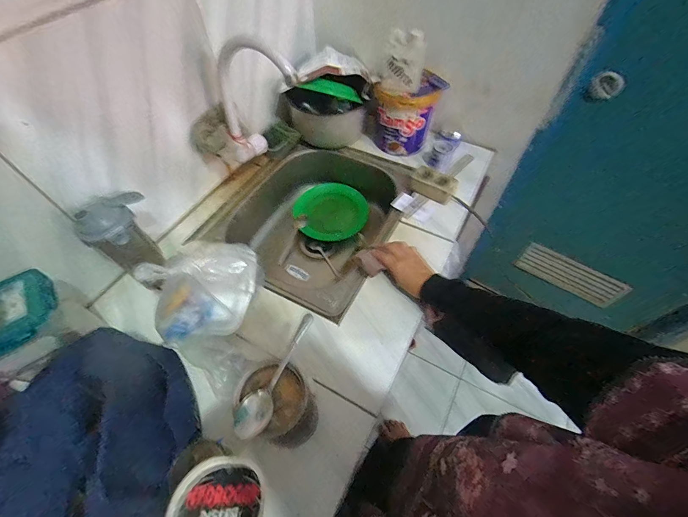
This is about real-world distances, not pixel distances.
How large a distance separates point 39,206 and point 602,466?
72.9cm

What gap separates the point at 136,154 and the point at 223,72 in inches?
8.99

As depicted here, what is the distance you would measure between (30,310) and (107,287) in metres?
0.205

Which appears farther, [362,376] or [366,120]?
[366,120]

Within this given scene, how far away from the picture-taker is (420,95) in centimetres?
77.4

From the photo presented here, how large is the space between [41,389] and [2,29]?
442 mm

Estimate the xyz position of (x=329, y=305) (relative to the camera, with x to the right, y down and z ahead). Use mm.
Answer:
(-29, 93, 626)

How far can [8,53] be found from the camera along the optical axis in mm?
393

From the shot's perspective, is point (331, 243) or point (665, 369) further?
point (331, 243)

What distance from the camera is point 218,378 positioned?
53.3 cm

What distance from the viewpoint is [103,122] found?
1.709ft

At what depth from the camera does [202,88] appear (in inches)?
26.02

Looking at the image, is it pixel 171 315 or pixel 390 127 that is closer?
pixel 171 315

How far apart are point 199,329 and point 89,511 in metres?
0.254

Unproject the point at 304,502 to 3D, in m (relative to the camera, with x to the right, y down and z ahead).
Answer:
(-0.057, 0.355, 0.459)

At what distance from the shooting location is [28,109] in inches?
17.12

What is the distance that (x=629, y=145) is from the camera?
0.528 meters

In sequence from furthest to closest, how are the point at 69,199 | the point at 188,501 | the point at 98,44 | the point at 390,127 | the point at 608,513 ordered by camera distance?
1. the point at 390,127
2. the point at 69,199
3. the point at 98,44
4. the point at 188,501
5. the point at 608,513

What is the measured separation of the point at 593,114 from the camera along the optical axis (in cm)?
70.9

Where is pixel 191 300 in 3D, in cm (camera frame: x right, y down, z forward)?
(-24.7, 6.8, 50.9)

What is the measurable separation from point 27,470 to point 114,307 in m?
0.347

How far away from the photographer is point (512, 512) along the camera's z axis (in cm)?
22.8

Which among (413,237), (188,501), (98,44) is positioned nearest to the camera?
(188,501)
